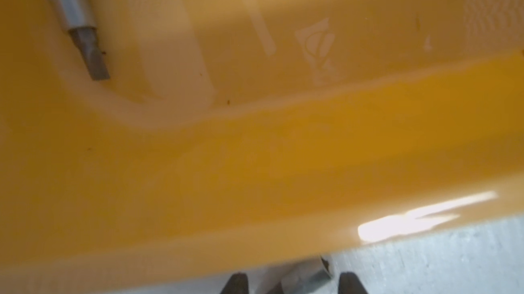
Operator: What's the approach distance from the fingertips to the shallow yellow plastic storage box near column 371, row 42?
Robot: ~1.2in
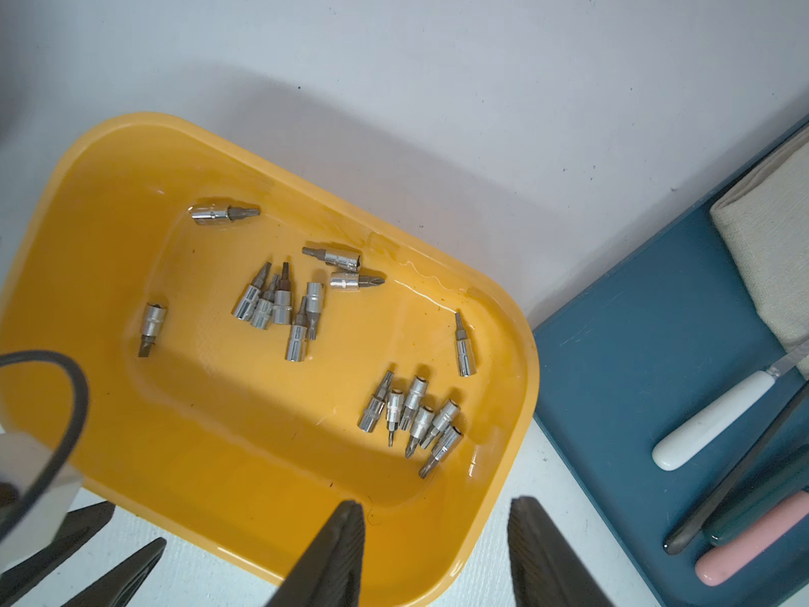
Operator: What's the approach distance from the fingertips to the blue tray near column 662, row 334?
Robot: ~5.2in
